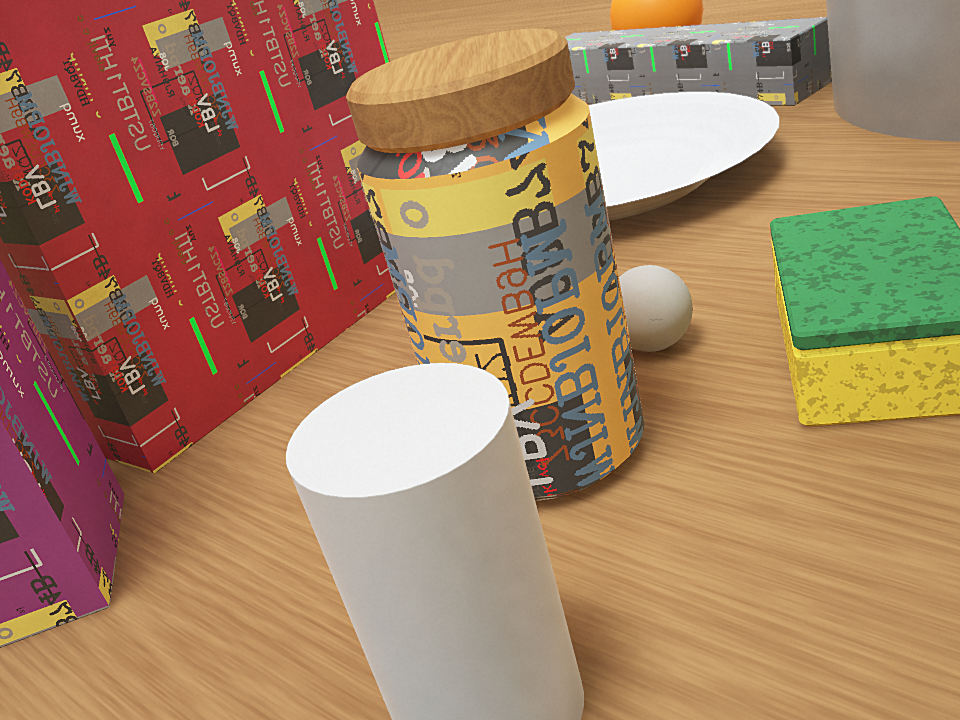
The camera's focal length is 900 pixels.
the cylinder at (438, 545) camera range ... 0.16 metres
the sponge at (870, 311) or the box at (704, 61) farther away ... the box
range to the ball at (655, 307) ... 0.31 metres
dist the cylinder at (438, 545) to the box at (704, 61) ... 0.49 metres
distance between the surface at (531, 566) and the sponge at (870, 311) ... 0.14 metres
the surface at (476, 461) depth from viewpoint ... 0.16 metres
